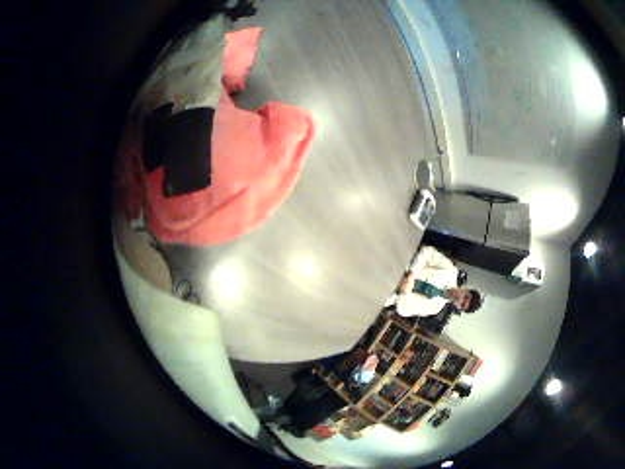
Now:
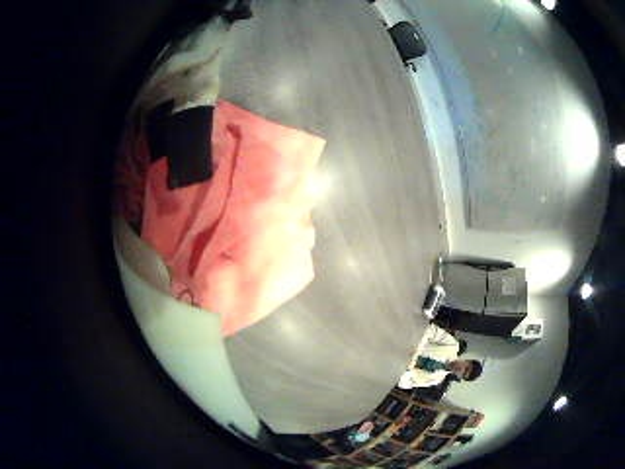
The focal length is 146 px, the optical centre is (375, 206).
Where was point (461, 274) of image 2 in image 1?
[462, 203]
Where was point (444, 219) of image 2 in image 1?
[444, 144]
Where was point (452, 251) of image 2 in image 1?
[453, 178]
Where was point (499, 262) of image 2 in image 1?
[501, 194]
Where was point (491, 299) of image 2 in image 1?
[492, 231]
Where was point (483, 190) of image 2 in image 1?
[485, 113]
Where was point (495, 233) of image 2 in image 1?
[498, 162]
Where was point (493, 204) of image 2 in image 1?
[496, 129]
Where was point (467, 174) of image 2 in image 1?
[467, 95]
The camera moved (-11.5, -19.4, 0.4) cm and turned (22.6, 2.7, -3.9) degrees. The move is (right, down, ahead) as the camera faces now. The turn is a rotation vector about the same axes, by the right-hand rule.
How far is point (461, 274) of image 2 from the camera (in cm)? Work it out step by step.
Match in image 1: (462, 203)
Lens distortion: too large to triangulate
Depth ≈ 178.8 cm
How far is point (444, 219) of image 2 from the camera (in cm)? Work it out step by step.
Match in image 1: (444, 144)
Lens distortion: too large to triangulate
Depth ≈ 187.2 cm
